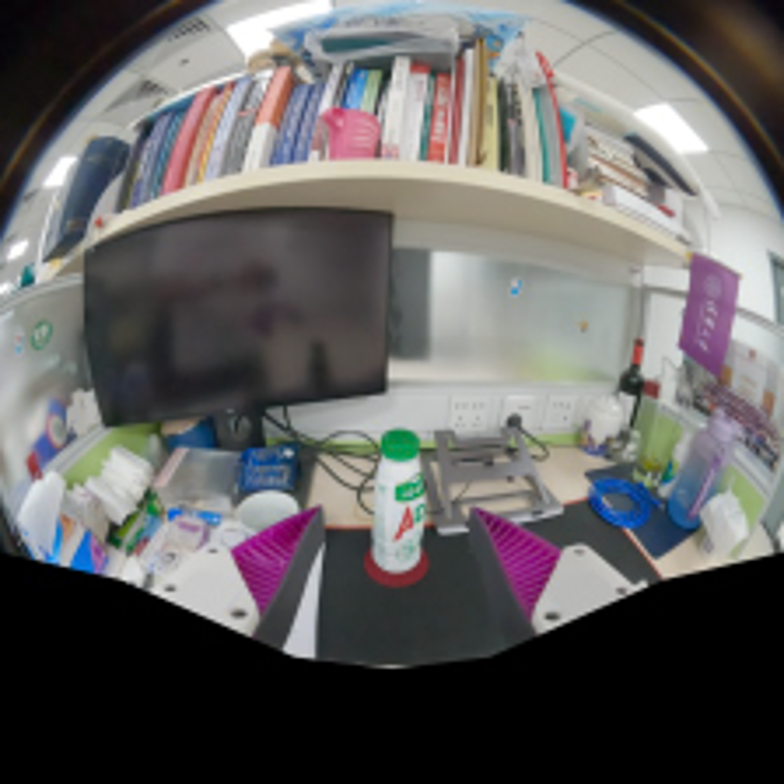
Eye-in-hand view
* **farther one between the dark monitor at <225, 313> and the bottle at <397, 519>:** the dark monitor
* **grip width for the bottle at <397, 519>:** 49 mm
